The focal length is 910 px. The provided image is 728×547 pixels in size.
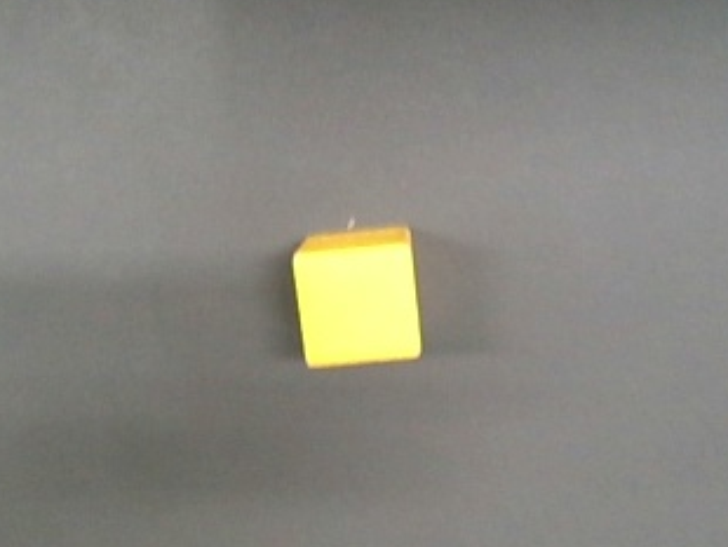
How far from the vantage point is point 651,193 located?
423mm

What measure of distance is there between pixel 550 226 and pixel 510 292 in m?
0.036

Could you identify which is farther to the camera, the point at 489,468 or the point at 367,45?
the point at 489,468

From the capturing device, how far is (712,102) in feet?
1.360

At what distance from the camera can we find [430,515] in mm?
459

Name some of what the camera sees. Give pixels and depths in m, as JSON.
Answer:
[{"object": "block", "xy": [360, 296], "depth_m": 0.388}]

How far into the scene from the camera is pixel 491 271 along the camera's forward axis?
1.421 ft

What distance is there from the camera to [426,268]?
43.4 cm

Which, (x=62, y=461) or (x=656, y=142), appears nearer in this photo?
(x=656, y=142)

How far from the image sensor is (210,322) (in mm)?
443

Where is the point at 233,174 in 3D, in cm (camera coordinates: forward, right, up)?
(42.8, -6.1, 4.6)

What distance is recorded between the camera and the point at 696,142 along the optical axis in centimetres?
41.8

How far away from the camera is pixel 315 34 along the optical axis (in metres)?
0.415

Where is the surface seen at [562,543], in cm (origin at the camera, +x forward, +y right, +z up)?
(46.0, 10.1, -13.8)

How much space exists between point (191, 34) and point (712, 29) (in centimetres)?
23.4

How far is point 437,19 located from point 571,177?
0.094 meters

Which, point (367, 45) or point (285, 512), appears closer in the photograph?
point (367, 45)

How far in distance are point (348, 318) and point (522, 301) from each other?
9.4 cm
